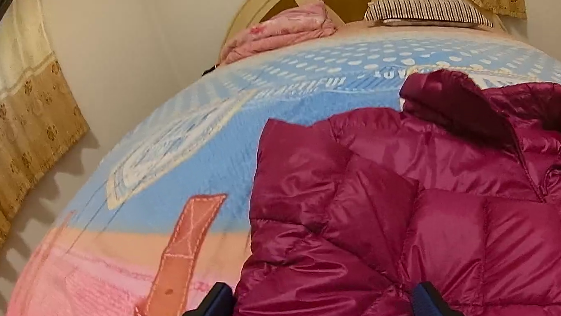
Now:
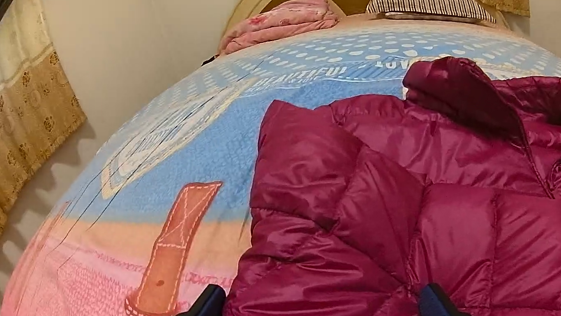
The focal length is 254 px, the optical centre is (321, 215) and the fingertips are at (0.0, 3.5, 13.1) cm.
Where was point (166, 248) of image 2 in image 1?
[174, 258]
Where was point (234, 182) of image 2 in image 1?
[239, 194]
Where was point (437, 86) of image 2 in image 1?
[432, 98]
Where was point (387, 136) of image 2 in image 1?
[383, 148]
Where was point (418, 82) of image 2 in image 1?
[414, 93]
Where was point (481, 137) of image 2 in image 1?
[474, 146]
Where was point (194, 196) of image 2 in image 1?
[200, 207]
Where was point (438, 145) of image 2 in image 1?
[432, 155]
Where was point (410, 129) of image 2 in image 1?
[406, 140]
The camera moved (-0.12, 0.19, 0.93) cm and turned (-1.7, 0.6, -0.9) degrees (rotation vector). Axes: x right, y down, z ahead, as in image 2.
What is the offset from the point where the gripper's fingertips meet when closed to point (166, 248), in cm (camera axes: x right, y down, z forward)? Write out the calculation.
Match in image 1: (174, 258)
Lens distortion: too large to triangulate
Estimated depth ≈ 17.6 cm
Right of the camera ≈ -12.5 cm
Down from the camera ≈ 2.6 cm
Offset = (right, down, depth) - fingertips = (-12.5, 2.6, 17.6) - (0.0, 3.5, 13.1) = (-12.5, -0.9, 4.5) cm
Is that point where the fingertips would close? no
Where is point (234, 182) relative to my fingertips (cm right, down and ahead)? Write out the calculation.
Match in image 1: (239, 194)
Lens distortion: small
Corrected for the turn = (239, 194) rotated by (1.7, -0.6, 0.9) degrees = (236, 185)
Disparity in y = 185 - 182 = 3 px, too small to triangulate
Estimated depth ≈ 21.1 cm
Right of the camera ≈ -7.5 cm
Down from the camera ≈ -2.9 cm
Offset = (right, down, depth) - fingertips = (-7.5, -2.9, 21.1) - (0.0, 3.5, 13.1) = (-7.5, -6.4, 8.0) cm
Is that point where the fingertips would close? no
